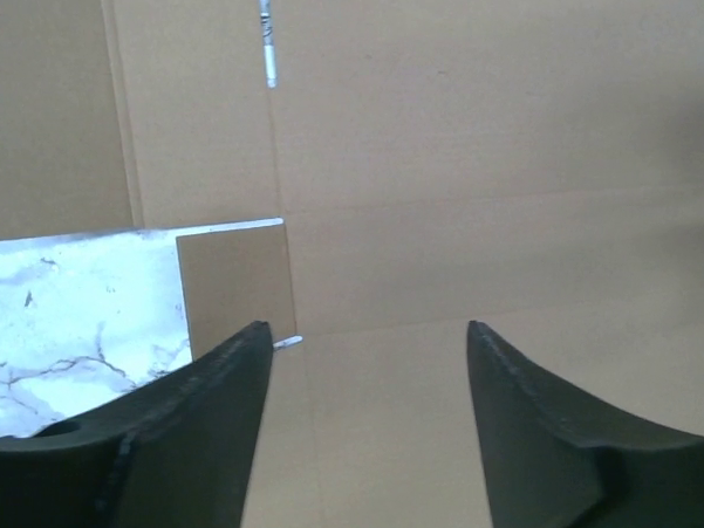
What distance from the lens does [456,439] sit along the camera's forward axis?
0.886 ft

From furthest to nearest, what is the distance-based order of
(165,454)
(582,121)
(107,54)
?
(582,121)
(107,54)
(165,454)

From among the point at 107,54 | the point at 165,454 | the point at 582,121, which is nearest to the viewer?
the point at 165,454

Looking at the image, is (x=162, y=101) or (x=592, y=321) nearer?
(x=162, y=101)

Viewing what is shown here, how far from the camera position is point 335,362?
25.8 cm

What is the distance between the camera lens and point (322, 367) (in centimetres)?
25.7

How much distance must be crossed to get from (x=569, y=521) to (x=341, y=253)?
195 millimetres

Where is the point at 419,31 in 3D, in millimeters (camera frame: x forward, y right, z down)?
(245, 33, -114)

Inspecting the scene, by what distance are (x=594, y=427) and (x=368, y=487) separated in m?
0.221

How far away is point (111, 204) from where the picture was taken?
23.8cm

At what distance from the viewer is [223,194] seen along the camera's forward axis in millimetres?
243

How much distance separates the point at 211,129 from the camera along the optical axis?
24.0 centimetres

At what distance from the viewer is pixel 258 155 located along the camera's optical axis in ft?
0.797

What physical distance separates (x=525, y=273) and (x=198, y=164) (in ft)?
0.566

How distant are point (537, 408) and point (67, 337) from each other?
0.228m

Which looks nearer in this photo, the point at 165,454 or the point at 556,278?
the point at 165,454

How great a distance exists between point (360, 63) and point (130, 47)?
103mm

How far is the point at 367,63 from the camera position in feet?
0.801

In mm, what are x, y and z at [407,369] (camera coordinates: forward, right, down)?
(262, 29, 55)

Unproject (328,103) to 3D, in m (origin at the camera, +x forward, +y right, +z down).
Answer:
(0.244, -0.011, -0.076)

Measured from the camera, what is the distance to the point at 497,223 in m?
0.260

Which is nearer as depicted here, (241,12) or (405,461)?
(241,12)

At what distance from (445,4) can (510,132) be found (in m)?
0.070
